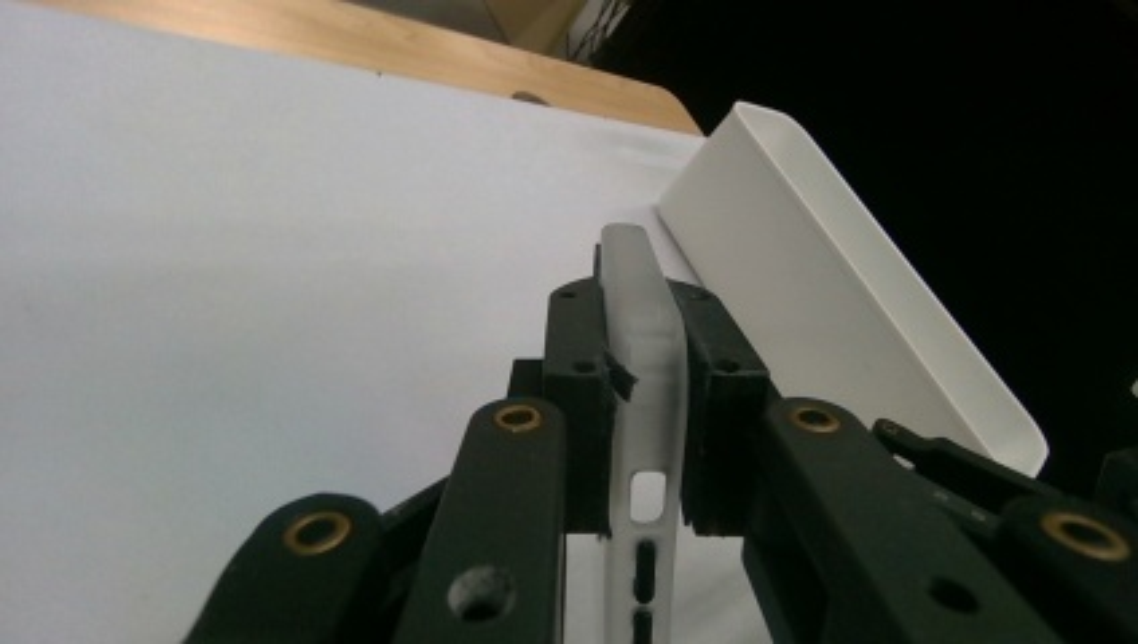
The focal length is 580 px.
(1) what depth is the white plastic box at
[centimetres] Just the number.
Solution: 37.7
